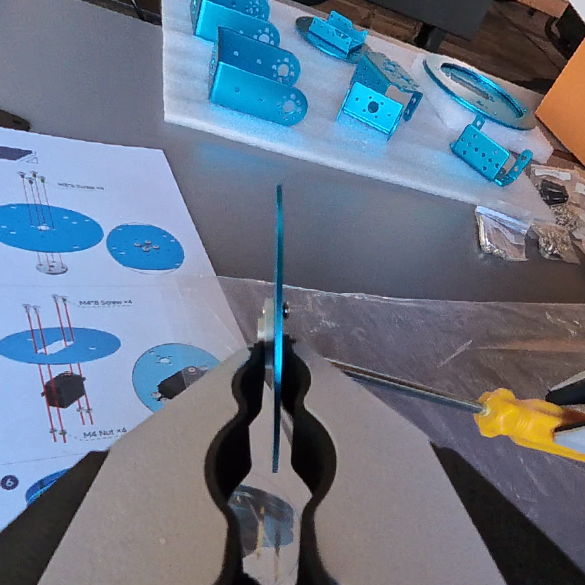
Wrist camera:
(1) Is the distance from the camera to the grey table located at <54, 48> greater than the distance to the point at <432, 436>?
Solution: yes
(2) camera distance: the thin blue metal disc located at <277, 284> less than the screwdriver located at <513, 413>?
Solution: yes
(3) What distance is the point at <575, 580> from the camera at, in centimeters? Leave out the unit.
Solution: 6.7
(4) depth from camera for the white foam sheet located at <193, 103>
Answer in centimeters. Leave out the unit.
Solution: 37.7
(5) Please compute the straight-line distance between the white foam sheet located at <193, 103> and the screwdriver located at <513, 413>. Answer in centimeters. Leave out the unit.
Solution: 28.8
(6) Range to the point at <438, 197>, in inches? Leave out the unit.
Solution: 16.5
